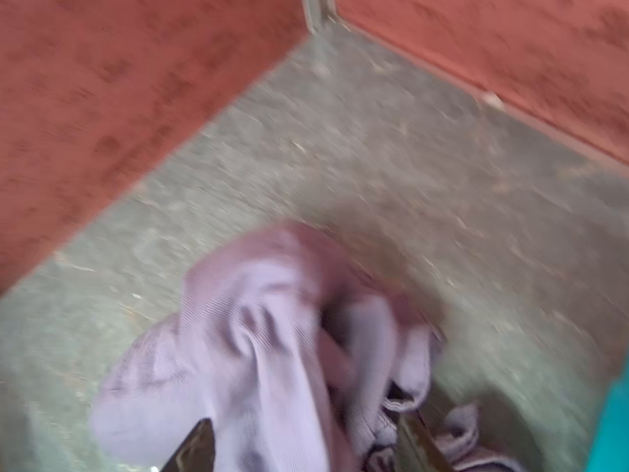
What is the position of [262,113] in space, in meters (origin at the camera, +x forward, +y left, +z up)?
(0.505, 0.081, 0.172)

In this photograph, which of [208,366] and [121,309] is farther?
[121,309]

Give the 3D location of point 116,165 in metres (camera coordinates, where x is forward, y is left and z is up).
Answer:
(0.518, 0.317, 0.104)

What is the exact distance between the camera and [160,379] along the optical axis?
253 mm

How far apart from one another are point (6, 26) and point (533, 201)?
0.608m

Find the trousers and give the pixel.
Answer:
[272,347]

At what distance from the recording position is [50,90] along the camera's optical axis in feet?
1.387

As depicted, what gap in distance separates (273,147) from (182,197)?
14.6 centimetres

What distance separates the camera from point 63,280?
44.1cm

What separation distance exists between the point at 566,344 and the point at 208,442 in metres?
0.338

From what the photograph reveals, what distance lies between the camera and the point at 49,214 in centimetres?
50.5

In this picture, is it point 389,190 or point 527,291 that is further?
point 389,190

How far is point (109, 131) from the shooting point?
1.620 ft

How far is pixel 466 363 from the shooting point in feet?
1.020

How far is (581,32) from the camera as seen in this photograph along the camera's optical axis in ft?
1.094

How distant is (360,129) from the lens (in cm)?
45.4

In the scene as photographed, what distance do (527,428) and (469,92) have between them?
0.365 metres

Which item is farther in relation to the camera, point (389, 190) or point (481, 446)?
point (389, 190)
